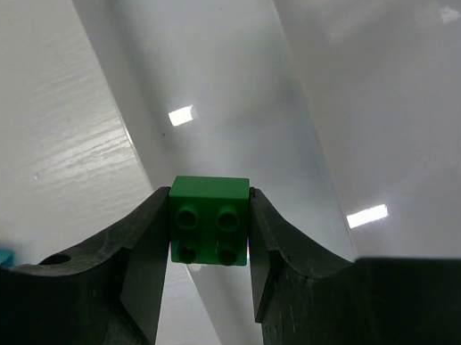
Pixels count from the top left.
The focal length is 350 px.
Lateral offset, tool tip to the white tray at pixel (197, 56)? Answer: Left: 9 mm.
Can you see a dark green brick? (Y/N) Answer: Y.
